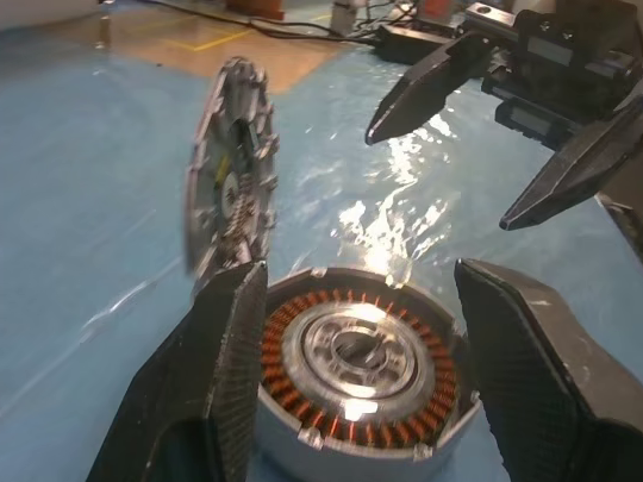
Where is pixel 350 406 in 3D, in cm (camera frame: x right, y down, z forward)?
(1.0, 5.7, 16.3)

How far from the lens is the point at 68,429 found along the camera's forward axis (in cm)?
16.2

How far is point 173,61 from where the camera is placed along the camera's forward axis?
59.6cm

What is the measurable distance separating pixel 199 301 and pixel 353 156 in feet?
1.176

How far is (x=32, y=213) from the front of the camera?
266 mm

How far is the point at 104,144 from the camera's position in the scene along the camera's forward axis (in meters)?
0.360

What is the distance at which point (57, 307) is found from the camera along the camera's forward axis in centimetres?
20.9

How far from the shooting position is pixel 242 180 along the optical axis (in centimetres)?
18.0

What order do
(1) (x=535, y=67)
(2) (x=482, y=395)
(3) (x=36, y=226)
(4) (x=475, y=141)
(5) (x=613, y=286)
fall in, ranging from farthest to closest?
1. (4) (x=475, y=141)
2. (5) (x=613, y=286)
3. (3) (x=36, y=226)
4. (1) (x=535, y=67)
5. (2) (x=482, y=395)

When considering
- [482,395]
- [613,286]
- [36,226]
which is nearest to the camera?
[482,395]

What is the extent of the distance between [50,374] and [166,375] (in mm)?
142

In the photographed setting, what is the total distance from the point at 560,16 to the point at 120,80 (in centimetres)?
44.8

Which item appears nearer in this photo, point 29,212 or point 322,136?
point 29,212

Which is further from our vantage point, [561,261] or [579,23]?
[561,261]

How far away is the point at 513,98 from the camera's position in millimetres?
218

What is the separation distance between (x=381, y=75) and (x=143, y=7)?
491mm

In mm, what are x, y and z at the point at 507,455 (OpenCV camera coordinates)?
(32, 37, 81)

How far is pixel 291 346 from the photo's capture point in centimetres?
18.0

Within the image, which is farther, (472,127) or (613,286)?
(472,127)

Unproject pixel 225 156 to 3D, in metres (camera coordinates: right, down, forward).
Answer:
(-0.031, -0.028, 0.153)

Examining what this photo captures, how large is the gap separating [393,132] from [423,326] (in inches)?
3.35

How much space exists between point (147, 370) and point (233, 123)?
0.104 m

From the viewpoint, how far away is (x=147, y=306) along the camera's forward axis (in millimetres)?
221
